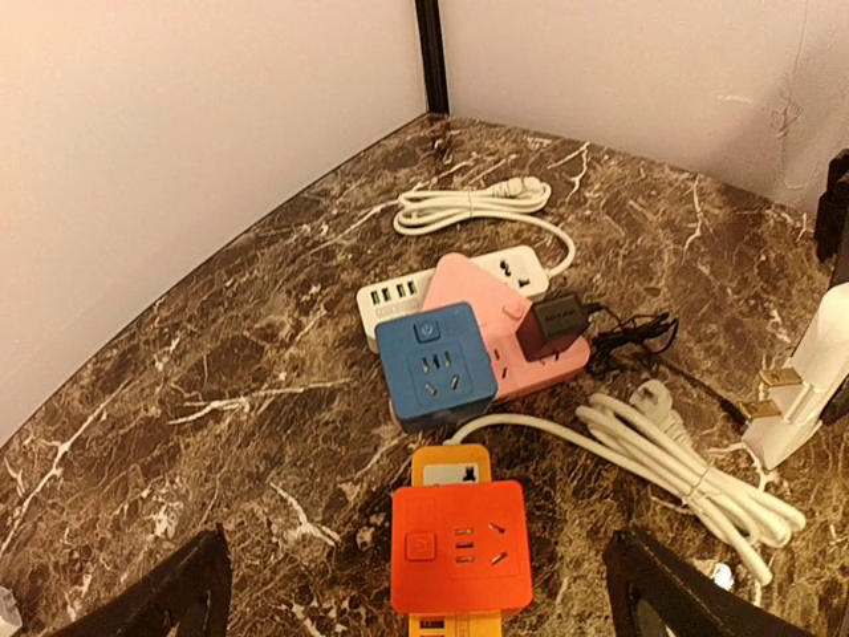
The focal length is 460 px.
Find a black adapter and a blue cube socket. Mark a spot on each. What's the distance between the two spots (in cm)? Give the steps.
Black adapter: at (557, 319), depth ≈ 27.3 cm
Blue cube socket: at (434, 361), depth ≈ 25.3 cm
Difference in the image plane ≈ 8.1 cm
Depth difference = 27.3 − 25.3 = 2.0 cm
Total distance = √(difference in the image plane² + depth difference²) = √(8.1² + 2.0²) = 8.3 cm
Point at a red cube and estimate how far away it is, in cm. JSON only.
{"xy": [458, 544], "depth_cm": 17.8}
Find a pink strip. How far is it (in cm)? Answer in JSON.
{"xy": [498, 299], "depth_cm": 32.9}
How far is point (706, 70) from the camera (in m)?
0.489
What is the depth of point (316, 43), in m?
0.555
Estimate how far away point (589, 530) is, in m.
0.254
